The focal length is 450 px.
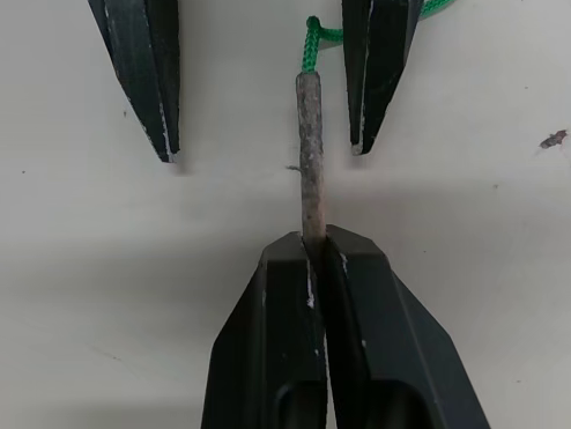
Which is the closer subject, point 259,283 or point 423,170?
point 259,283

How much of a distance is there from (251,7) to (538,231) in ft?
0.28

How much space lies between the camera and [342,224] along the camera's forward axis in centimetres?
10.0

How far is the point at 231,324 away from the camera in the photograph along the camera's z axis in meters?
0.07

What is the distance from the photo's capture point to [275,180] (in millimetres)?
102

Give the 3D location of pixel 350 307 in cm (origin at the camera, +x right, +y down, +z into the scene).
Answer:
(1.0, 1.4, 6.7)

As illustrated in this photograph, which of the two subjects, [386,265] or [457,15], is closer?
[386,265]

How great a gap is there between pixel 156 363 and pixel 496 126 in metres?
0.10

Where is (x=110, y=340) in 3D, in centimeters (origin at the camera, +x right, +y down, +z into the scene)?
(-3.9, 2.8, 10.0)

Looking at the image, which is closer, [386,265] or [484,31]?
[386,265]

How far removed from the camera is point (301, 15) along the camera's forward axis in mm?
106

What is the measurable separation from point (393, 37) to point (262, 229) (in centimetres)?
4.7

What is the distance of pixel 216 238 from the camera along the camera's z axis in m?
0.10

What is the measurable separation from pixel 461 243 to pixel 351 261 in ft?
0.14

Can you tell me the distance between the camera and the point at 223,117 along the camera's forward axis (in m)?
0.10

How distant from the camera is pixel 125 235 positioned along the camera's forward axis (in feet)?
0.33

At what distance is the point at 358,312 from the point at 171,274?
5.1 cm

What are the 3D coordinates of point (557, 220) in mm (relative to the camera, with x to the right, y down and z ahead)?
(64, 1, 107)

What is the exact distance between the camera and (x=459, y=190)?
106 mm

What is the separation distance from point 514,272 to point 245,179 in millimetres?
65

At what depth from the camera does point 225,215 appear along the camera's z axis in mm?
103
